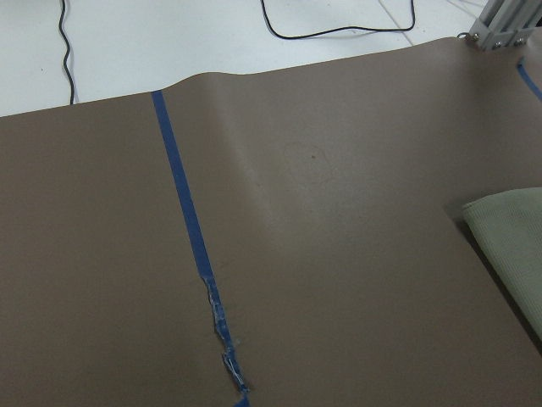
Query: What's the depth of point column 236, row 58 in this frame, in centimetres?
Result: 57.5 centimetres
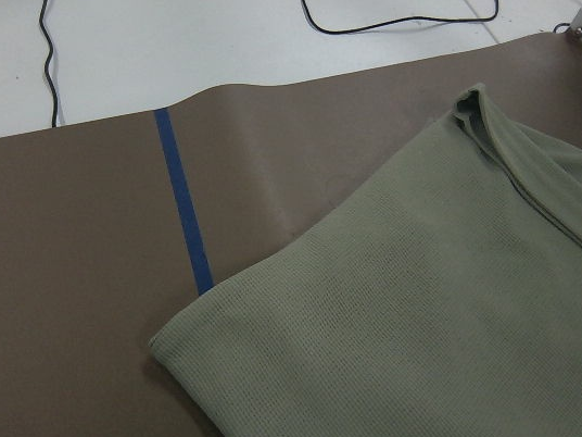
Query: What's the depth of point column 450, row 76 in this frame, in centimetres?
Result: 41.9 centimetres
